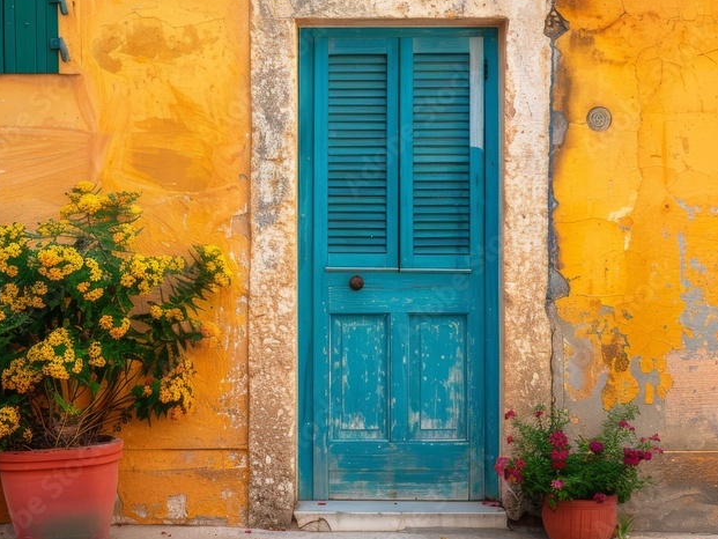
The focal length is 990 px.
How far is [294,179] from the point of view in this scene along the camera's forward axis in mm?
4756

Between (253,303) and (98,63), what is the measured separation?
1.37 meters

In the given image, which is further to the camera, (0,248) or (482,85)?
(482,85)

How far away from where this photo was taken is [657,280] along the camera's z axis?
476 centimetres

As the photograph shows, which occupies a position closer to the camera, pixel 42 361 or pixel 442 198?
pixel 42 361

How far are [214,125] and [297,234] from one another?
657mm

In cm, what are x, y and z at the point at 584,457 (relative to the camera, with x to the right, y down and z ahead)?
(101, 84, 448)

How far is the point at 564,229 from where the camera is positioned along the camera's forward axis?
4751mm

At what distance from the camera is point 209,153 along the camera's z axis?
4.74m

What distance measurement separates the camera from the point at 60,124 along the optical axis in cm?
471

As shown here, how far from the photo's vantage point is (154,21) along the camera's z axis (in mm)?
4716

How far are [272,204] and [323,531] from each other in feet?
5.15

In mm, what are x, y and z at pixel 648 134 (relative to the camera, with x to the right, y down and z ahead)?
(1371, -640, 4745)

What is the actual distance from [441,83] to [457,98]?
0.36 feet

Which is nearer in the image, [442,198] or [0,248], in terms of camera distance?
[0,248]

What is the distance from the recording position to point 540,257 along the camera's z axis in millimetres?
4743

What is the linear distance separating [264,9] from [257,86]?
0.37m

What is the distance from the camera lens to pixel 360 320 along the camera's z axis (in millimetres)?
4886

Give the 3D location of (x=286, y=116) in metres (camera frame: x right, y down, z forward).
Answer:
(-0.35, -0.73, 4.72)

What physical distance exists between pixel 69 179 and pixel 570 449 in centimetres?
269

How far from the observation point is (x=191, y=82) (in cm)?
472
